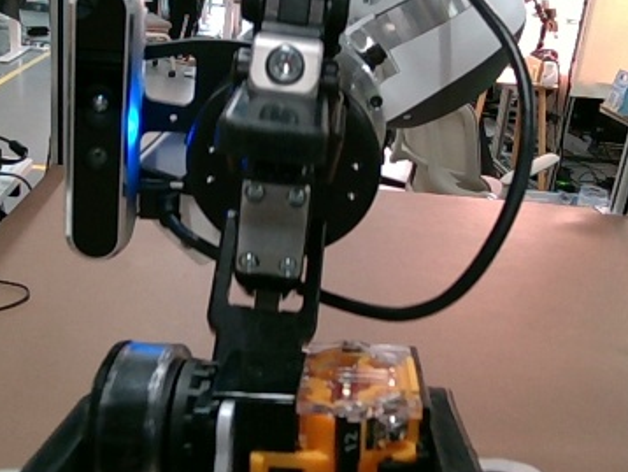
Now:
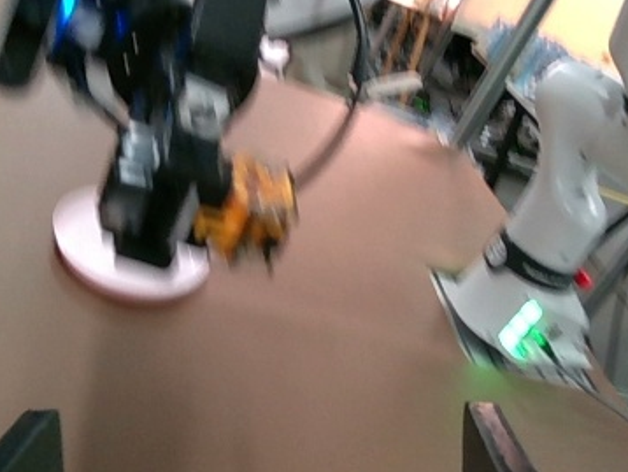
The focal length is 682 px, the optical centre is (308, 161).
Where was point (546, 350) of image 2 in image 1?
out of view
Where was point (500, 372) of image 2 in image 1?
out of view
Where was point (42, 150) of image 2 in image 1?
[184, 318]
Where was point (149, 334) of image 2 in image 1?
out of view
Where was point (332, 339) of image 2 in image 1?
[549, 471]
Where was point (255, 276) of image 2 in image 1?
hidden
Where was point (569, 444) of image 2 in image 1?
out of view
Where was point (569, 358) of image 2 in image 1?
out of view
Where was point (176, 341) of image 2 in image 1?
out of view
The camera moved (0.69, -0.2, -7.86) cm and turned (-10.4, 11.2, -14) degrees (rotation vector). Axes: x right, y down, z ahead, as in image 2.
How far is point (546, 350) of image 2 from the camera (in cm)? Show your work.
Match in image 1: out of view, so can't triangulate
Estimated depth ~ 102.8 cm
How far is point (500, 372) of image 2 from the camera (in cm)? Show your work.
Match in image 1: out of view, so can't triangulate
Estimated depth ~ 95.4 cm
